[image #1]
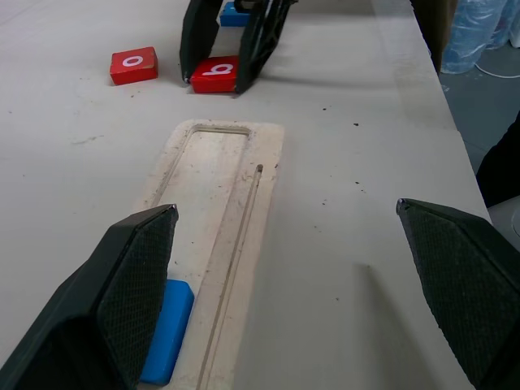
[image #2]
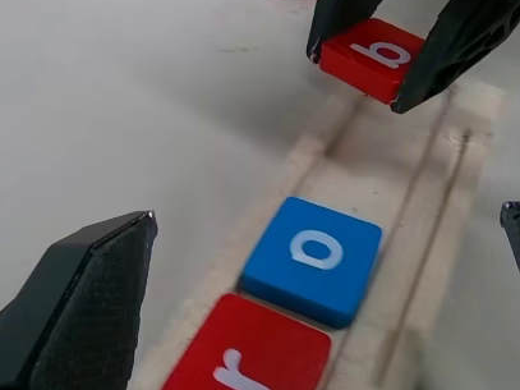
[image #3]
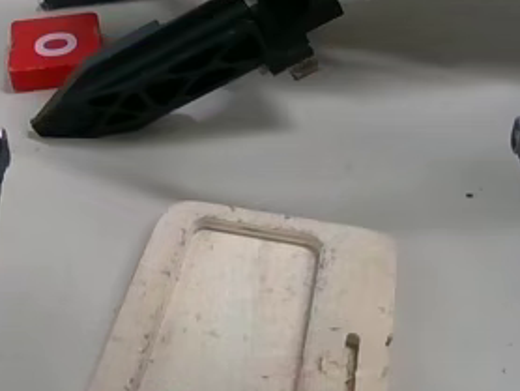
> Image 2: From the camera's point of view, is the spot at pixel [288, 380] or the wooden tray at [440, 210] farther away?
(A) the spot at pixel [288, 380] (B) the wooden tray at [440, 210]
(B) the wooden tray at [440, 210]
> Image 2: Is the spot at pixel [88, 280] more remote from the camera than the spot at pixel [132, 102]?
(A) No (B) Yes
(A) No
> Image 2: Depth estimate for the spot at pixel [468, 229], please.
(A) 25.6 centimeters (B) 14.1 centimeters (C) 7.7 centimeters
(B) 14.1 centimeters
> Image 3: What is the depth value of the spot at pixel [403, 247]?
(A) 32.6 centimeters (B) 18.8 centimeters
(B) 18.8 centimeters
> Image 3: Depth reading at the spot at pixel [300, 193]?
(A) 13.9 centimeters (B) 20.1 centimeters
(B) 20.1 centimeters
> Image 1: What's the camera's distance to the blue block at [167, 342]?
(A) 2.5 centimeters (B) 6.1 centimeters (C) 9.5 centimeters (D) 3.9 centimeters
(C) 9.5 centimeters
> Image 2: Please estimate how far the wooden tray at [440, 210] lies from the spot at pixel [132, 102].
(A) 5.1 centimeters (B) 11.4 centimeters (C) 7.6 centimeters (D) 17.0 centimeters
(B) 11.4 centimeters
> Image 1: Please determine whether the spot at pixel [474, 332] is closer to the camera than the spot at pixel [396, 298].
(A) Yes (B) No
(A) Yes
